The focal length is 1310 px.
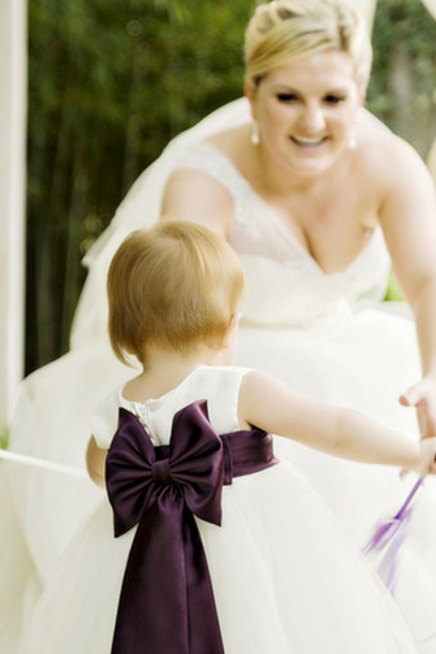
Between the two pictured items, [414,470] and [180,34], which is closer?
[414,470]

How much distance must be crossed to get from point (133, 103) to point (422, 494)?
788 centimetres

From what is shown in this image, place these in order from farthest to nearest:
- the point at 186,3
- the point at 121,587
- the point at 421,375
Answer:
the point at 186,3, the point at 421,375, the point at 121,587

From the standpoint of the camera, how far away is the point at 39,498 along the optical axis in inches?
119

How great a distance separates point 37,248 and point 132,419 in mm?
8881

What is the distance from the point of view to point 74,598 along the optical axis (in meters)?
1.95

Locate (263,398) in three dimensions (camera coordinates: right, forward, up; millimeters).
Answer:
(68, 1948, -107)

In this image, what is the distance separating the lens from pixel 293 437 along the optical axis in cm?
197

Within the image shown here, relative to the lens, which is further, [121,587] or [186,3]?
[186,3]

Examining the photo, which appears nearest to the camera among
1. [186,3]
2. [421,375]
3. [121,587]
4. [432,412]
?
[121,587]

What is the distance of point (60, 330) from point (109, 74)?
2.05m

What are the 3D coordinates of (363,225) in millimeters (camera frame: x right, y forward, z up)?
(349, 3151, 242)

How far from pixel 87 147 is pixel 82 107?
39 cm

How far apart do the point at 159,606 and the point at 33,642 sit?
0.29 meters

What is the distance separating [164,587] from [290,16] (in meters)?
1.47

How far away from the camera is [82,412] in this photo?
3167 mm

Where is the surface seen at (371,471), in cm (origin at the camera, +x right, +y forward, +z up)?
(34, 287, -32)

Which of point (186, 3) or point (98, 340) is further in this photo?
point (186, 3)

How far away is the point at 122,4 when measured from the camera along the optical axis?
10.2 metres

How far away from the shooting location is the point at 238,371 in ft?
6.44

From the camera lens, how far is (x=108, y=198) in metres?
10.9

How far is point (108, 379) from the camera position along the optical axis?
319 centimetres

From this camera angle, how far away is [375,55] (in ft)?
18.8
